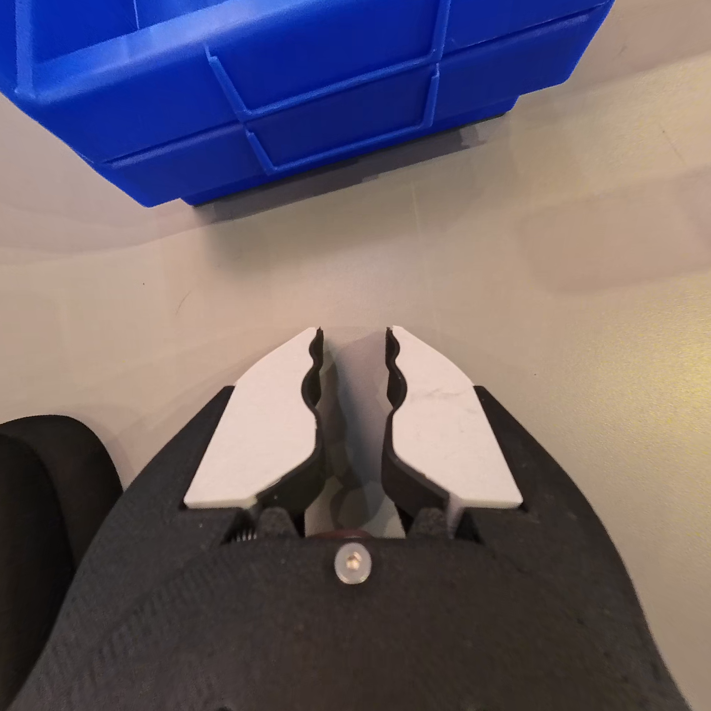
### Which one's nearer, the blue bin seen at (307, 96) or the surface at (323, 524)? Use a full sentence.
Looking at the blue bin seen at (307, 96) and the surface at (323, 524), what sits nearer the lens is the blue bin seen at (307, 96).

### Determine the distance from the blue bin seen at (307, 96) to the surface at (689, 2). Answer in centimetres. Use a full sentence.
The 3D distance between the blue bin seen at (307, 96) and the surface at (689, 2) comes to 22.7 cm.

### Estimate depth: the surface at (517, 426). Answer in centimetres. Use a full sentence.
Looking through the camera, the surface at (517, 426) is about 7.9 cm away.

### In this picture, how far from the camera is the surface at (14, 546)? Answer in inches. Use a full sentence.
The surface at (14, 546) has a depth from the camera of 4.4 in.

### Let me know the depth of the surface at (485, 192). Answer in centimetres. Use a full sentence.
The surface at (485, 192) appears at a camera distance of 15.6 cm.

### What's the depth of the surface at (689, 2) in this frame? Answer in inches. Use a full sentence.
Seen from the camera, the surface at (689, 2) lies at a depth of 6.4 in.

